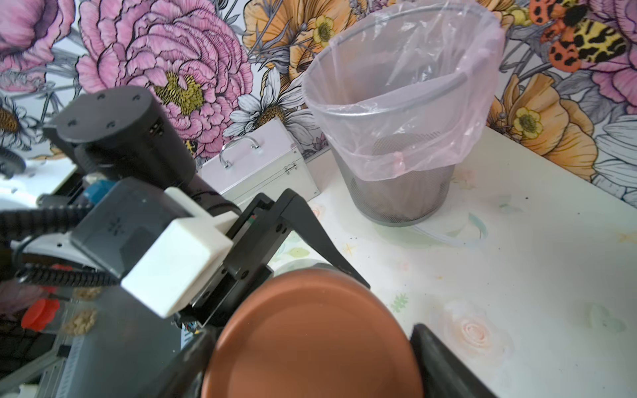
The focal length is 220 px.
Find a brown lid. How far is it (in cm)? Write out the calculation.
Location: (313, 339)
Endpoints: (222, 333), (403, 333)
Size in pixels = 403 - 222 = 181 px
Real size: about 6.1 cm
Distance from the camera = focal length * real size / size in pixels = 220 * 6.1 / 181 = 7.4 cm
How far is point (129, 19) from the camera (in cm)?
42.5
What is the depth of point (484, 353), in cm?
32.9
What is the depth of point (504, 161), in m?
0.475
